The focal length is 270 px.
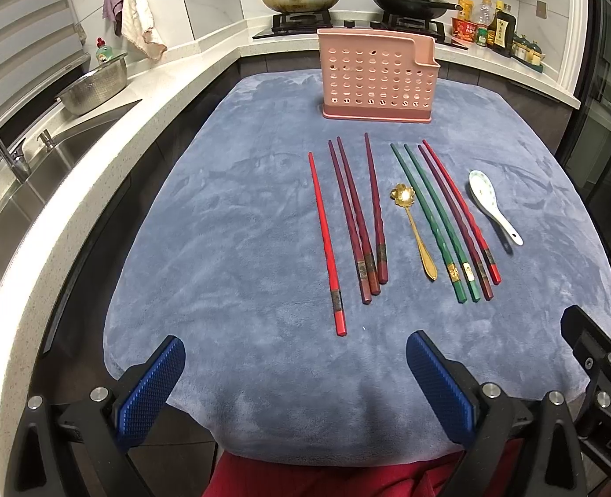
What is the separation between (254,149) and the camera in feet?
1.207

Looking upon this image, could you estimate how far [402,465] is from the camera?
0.512 ft

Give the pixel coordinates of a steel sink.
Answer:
(6, 216)

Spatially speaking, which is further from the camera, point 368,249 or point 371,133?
point 371,133

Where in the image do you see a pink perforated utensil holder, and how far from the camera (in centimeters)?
(376, 75), 32.8 centimeters

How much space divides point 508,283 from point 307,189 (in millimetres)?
247

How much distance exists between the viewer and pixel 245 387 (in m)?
0.193

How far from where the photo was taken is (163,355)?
0.087 metres

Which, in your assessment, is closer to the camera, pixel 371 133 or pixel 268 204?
pixel 268 204

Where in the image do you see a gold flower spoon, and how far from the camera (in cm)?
[413,229], 26.6 cm

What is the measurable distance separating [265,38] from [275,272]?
0.853 m

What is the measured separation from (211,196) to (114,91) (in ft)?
2.116

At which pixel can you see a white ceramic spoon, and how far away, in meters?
[492, 205], 0.267 meters

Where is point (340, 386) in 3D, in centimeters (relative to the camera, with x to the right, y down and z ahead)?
(2.8, 10.6, 18.9)

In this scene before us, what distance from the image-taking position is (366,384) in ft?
0.616

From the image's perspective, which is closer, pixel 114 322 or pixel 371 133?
pixel 114 322

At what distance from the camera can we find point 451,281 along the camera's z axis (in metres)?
0.228

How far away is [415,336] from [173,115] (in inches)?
20.57

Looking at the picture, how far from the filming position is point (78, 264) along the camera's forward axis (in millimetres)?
248

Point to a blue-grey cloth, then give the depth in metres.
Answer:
[226, 233], 0.282 metres

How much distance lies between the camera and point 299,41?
63.7cm

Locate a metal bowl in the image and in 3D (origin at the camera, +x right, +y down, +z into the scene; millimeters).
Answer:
(94, 84), at (-585, -473, 479)

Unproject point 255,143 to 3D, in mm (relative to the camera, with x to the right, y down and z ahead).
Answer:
(-74, -158, 379)
